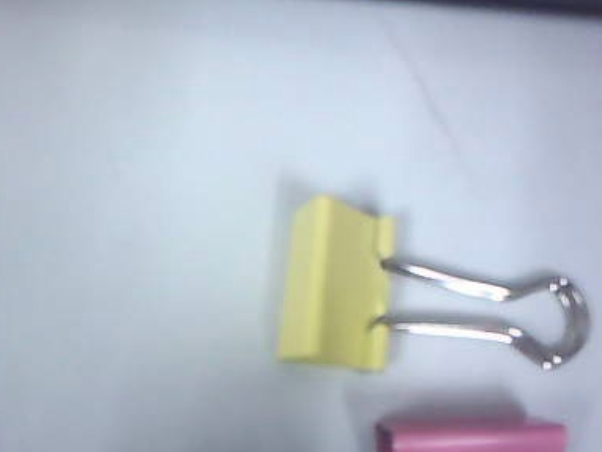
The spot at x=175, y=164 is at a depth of 11.1 cm.
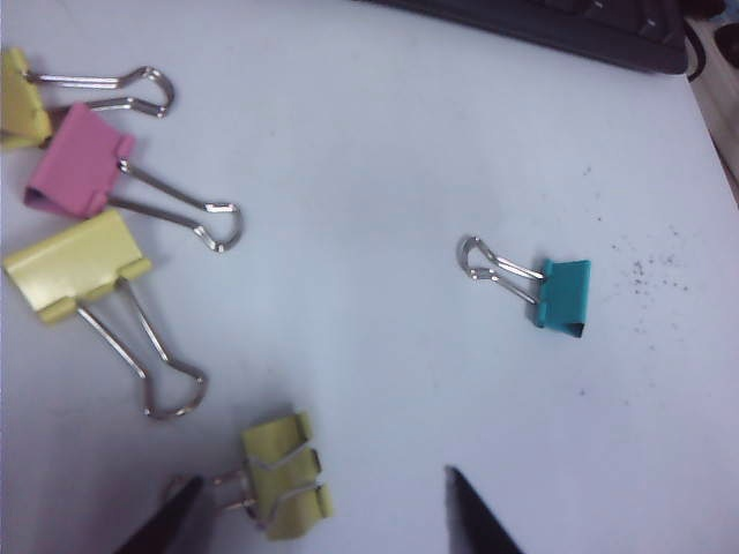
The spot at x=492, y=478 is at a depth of 15.1 cm.
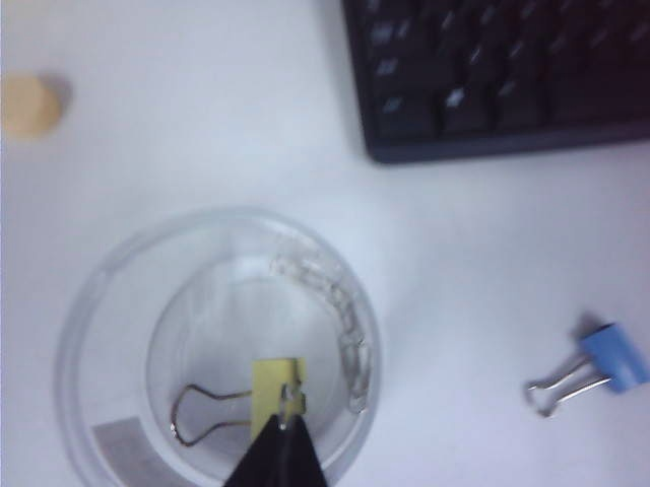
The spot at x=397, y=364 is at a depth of 19.6 cm.
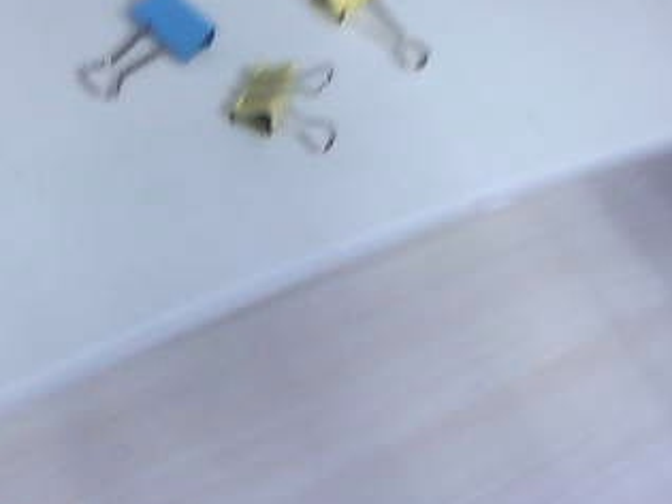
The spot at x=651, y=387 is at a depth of 39.6 cm.
